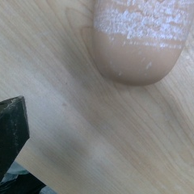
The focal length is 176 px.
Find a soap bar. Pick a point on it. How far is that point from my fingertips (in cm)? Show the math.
Where the fingertips would meet: pixel (116, 107), depth ~ 11.2 cm
Soap bar: pixel (144, 38), depth ~ 8.1 cm
Forward = object depth - fingertip depth = 8.1 - 11.2 = -3.1 cm
Right of the fingertips ~ 1.0 cm
Down from the fingertips ~ -3.3 cm
Distance = sqrt(forward**2 + right**2 + down**2) = sqrt((-3.1)**2 + 1.0**2 + (-3.3)**2) = 4.6 cm
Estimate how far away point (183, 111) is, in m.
0.142
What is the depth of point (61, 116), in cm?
14.6
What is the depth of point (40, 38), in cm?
12.3
